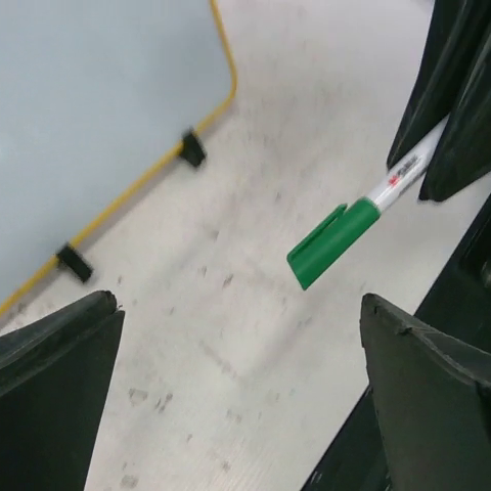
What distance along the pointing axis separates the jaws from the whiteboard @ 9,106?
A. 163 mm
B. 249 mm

A

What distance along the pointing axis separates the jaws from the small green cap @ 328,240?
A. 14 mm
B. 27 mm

B

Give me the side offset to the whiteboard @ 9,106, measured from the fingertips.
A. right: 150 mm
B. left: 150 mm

B

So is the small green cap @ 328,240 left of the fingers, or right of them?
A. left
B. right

B

